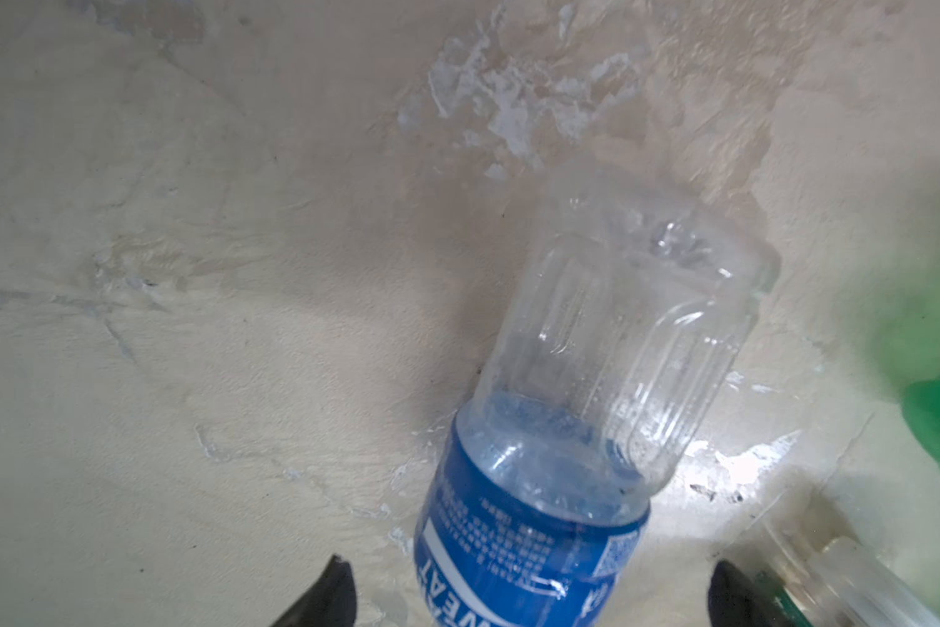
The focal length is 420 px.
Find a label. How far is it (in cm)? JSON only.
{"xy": [519, 570], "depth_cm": 10.3}
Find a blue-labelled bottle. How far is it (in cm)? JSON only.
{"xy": [644, 286], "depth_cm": 14.8}
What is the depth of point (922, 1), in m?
0.123
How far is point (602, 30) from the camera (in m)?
0.129
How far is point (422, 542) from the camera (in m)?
0.121
